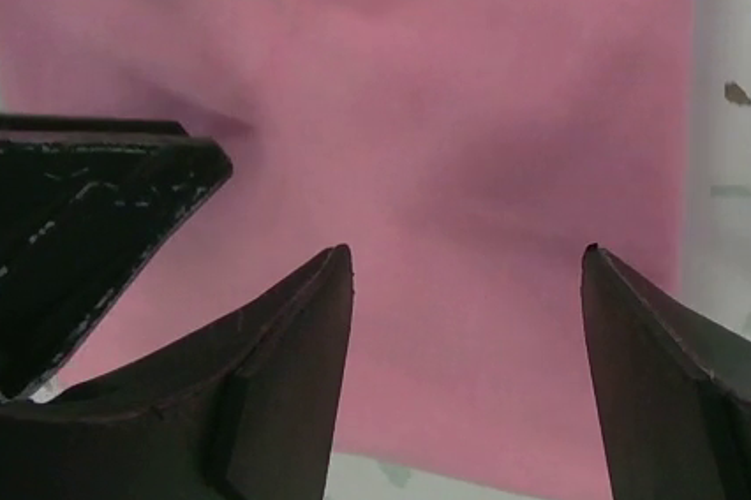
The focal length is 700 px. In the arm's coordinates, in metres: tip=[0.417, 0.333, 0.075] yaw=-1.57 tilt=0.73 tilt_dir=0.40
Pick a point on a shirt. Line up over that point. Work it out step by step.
Shirt: at (422, 13)
Spot straight below the gripper: (520, 212)
Gap right in the picture ~ -0.028 m
Gap up in the picture ~ 0.054 m
Picture right, in the arm's axes = (cos(yaw), sin(yaw)) = (cos(-1.57), sin(-1.57)) = (0.001, -1.000)
Picture up, in the arm's axes = (-sin(yaw), cos(yaw)) = (1.000, 0.001)
Move = gap right * picture right + gap up * picture up = -0.028 * (0.001, -1.000) + 0.054 * (1.000, 0.001) = (0.054, 0.028) m
New position = tip + move = (0.417, 0.333) + (0.054, 0.028) = (0.471, 0.361) m
Length of the move = sqrt(0.054**2 + 0.028**2) = 0.061 m
Lined up before the move (within 0.02 m)? 0.061 >= 0.02, so no
